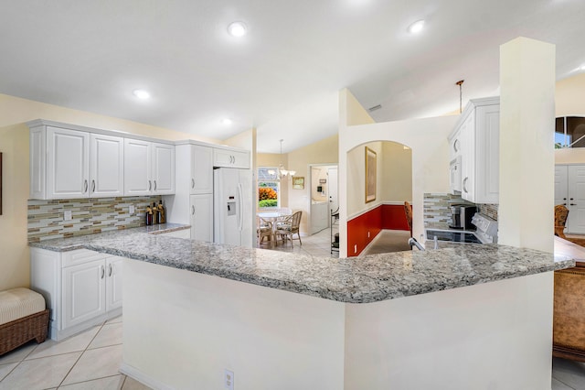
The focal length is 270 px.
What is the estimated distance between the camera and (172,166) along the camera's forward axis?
3.98 metres

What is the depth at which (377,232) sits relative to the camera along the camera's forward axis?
287 inches

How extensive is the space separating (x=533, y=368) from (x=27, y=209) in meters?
4.23

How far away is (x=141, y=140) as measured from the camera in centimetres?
351

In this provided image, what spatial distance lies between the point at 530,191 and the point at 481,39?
120 inches

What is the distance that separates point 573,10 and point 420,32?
1.89m

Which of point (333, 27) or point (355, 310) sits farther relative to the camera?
point (333, 27)

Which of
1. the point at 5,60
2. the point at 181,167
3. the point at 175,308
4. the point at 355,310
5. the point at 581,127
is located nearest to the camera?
the point at 355,310

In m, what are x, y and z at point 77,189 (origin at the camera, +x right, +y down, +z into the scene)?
(-2.29, -0.05, 2.82)

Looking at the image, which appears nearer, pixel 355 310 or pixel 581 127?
pixel 355 310

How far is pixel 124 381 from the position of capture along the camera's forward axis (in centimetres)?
184

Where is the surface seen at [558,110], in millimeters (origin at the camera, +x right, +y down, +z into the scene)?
(5658, -1802, 5648)

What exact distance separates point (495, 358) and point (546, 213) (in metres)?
0.79

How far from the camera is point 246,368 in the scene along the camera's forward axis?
134 centimetres

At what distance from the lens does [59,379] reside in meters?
1.95

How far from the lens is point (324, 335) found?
1.11m

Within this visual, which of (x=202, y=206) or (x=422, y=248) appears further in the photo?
(x=202, y=206)

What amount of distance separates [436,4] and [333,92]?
1.90 meters

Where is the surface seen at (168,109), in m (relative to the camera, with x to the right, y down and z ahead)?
(-1.65, -1.14, 3.54)

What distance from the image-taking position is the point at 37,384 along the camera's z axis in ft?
6.25

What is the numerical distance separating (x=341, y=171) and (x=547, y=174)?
10.2 ft

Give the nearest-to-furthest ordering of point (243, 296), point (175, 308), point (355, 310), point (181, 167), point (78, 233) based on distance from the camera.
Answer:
point (355, 310) → point (243, 296) → point (175, 308) → point (78, 233) → point (181, 167)

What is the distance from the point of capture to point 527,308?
137 cm
